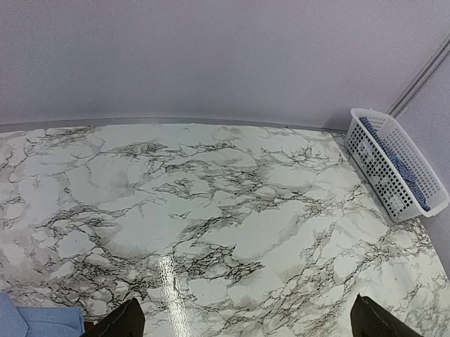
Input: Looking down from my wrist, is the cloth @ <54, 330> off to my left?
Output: yes
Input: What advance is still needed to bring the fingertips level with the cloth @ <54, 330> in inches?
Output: 1.7 inches
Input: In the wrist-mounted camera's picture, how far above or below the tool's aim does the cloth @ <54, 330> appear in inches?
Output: down 5.4 inches
